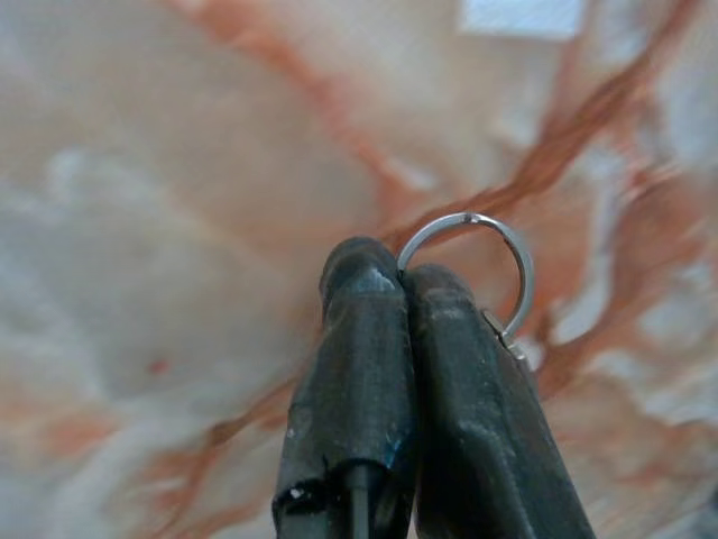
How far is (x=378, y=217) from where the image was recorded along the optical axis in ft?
0.41

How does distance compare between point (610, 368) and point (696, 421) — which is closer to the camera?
point (610, 368)

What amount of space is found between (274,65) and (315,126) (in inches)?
0.65

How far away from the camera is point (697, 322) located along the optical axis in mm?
191

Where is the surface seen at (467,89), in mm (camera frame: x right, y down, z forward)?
(30, -44, 116)

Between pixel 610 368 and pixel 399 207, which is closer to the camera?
pixel 399 207

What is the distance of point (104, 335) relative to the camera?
11.8cm

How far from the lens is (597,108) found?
0.435 ft

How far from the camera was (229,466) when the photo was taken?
147mm

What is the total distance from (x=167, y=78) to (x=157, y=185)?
0.080ft

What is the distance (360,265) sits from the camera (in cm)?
8.9

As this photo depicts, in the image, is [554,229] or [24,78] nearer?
[24,78]

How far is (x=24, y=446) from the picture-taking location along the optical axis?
124 millimetres

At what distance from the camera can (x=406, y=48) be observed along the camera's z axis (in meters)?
0.11

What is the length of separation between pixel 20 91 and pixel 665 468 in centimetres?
31.6

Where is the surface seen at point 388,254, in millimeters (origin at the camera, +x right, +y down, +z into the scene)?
(9, -1, 110)

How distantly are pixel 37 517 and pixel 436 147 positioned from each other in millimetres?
160

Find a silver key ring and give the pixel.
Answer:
(493, 264)
